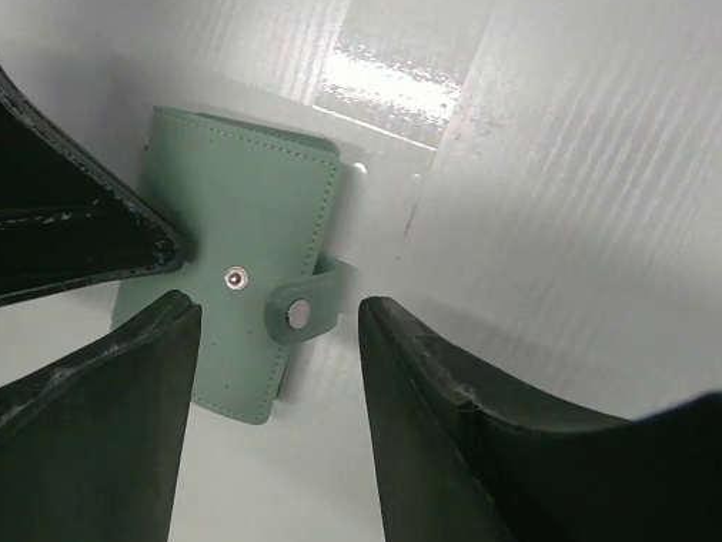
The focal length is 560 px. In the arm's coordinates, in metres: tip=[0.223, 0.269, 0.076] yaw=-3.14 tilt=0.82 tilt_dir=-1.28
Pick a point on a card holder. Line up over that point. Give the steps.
Card holder: pixel (247, 188)
Where the gripper would land: (319, 289)
Offset right in the image ≈ -0.027 m
Offset up in the image ≈ 0.033 m
Image right, in the arm's axes = (cos(yaw), sin(yaw)) = (cos(-3.14), sin(-3.14)) = (-1.000, -0.002)
Image up, in the arm's axes = (-sin(yaw), cos(yaw)) = (0.002, -1.000)
Move = offset right × image right + offset up × image up = -0.027 × (-1.000, -0.002) + 0.033 × (0.002, -1.000) = (0.027, -0.033) m
Target = tip + move = (0.223, 0.269) + (0.027, -0.033) = (0.250, 0.236) m
Length of the move = √(0.027² + (-0.033)²) = 0.043 m
Already lined up (within 0.02 m)? 0.043 ≥ 0.02, so no
